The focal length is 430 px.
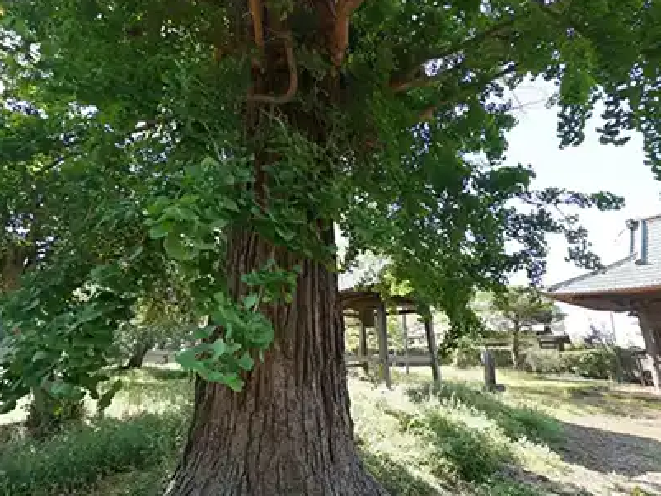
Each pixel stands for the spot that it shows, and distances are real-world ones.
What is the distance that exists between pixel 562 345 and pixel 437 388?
41.5 feet

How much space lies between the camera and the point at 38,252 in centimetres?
384

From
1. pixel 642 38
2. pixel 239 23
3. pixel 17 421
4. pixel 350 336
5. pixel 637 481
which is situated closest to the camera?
pixel 642 38

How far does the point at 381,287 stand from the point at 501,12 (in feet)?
18.7

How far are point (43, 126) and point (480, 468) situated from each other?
446 centimetres

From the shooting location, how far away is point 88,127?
217 centimetres

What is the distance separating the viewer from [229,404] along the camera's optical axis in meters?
2.32

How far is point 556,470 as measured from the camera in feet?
14.8

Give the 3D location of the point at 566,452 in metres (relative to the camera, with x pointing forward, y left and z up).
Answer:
(5.37, -2.84, -2.48)

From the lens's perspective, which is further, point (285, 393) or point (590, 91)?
point (590, 91)

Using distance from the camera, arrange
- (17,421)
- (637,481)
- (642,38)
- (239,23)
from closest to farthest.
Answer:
1. (642,38)
2. (239,23)
3. (637,481)
4. (17,421)

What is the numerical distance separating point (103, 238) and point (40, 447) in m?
3.96

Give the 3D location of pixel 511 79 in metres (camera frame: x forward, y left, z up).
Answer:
(3.51, -1.44, 1.35)

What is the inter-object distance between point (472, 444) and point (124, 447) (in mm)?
3394

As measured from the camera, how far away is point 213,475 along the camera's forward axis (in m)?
2.26

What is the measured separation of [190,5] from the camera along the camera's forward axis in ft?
7.99

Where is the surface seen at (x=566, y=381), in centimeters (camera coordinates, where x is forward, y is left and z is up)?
(1363, -721, -412)

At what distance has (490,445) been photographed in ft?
15.2

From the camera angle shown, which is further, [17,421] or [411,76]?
[17,421]

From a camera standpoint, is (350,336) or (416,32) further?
(350,336)

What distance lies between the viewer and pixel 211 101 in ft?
6.69

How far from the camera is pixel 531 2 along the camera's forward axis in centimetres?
209

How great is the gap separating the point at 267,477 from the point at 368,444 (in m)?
2.35
